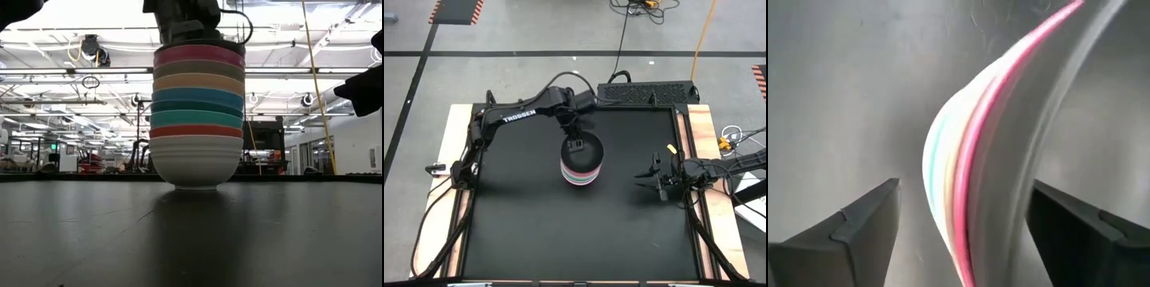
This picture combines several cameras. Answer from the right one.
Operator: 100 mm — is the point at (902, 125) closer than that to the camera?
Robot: No.
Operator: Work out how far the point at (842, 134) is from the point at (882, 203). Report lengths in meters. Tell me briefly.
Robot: As the crow flies, the point at (842, 134) to the point at (882, 203) is 0.198 m.
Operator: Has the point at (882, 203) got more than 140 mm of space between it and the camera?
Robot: No.
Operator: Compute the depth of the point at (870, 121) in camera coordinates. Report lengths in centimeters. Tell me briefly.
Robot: The point at (870, 121) appears at a camera distance of 25.5 cm.
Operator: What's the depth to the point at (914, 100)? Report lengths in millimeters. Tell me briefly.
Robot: Relative to the camera, the point at (914, 100) sits at a depth of 261 mm.
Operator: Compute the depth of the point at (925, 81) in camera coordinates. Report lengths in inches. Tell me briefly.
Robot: The distance between the lens and the point at (925, 81) is 10.3 in.
